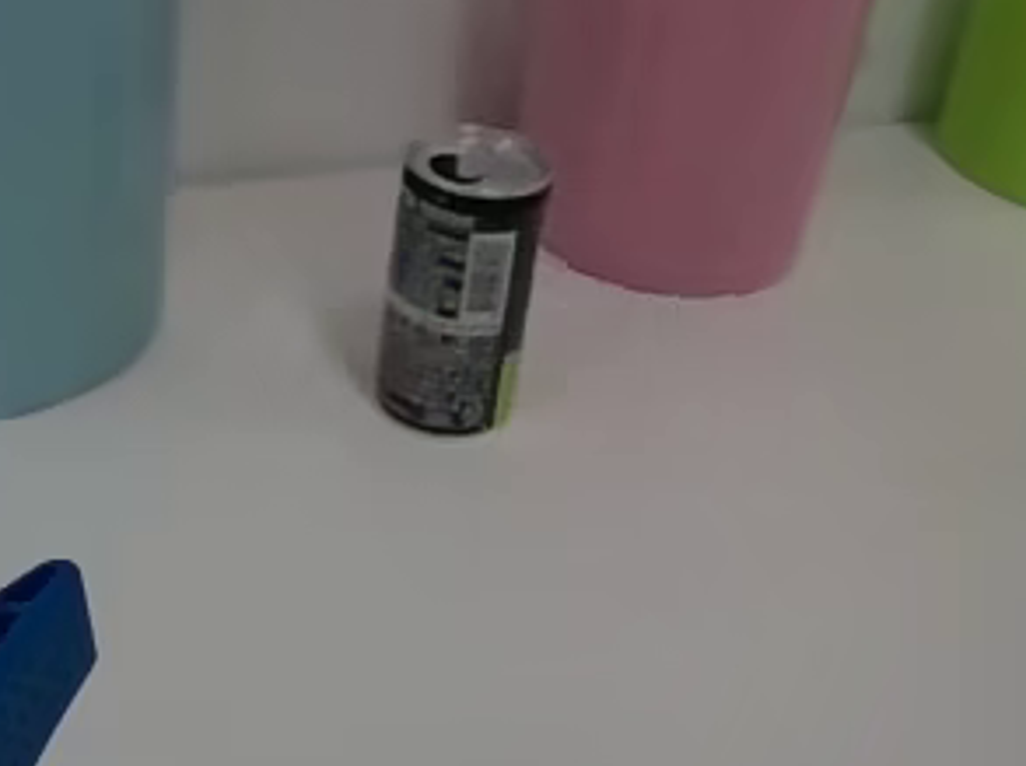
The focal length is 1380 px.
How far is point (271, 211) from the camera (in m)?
0.63
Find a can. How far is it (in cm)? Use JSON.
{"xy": [460, 285], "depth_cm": 47.2}
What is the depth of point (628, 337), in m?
0.59
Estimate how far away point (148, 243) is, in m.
0.49
